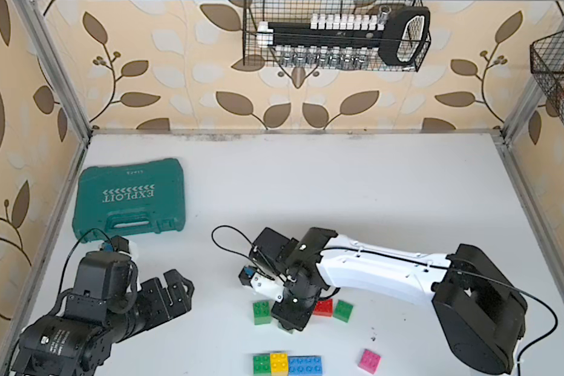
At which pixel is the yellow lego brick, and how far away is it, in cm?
(279, 361), 81.6 cm
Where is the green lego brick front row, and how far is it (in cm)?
(261, 364), 81.4 cm
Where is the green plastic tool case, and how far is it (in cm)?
(149, 197), 103.2 cm
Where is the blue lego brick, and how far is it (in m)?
(297, 366), 0.830 m
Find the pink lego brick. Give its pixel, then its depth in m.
(369, 361), 0.830 m
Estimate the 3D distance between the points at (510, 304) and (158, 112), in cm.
95.1
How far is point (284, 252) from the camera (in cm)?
71.6
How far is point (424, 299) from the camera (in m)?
0.52
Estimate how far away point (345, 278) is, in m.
0.61
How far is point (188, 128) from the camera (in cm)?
126.2
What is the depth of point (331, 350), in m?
0.86
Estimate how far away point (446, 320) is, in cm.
49.5
